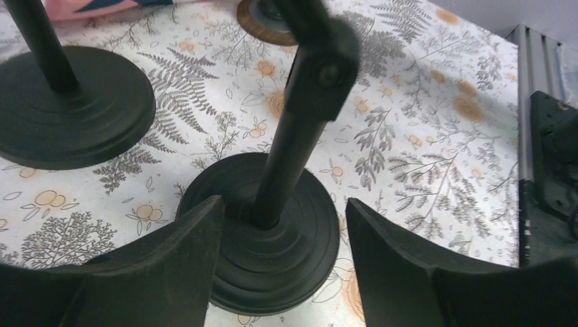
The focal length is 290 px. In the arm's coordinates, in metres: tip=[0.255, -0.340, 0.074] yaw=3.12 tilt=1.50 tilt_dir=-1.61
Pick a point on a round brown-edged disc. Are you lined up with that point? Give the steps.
Round brown-edged disc: at (270, 35)
Where the gripper would land if lowered straight down: (286, 203)
Offset right in the picture ~ -0.009 m
Offset up in the picture ~ 0.232 m
Picture right, in the arm's axes = (cos(yaw), sin(yaw)) = (cos(3.12), sin(3.12)) = (-1.000, 0.022)
Picture up, in the arm's axes = (-sin(yaw), cos(yaw)) = (-0.022, -1.000)
Move = offset right * picture right + offset up * picture up = -0.009 * (-1.000, 0.022) + 0.232 * (-0.022, -1.000) = (0.004, -0.232) m
Goal = tip + move = (0.255, -0.340) + (0.004, -0.232) = (0.259, -0.572) m
Length of the move = sqrt(0.004**2 + (-0.232)**2) = 0.232 m
Lined up (within 0.02 m)? 0.232 >= 0.02, so no
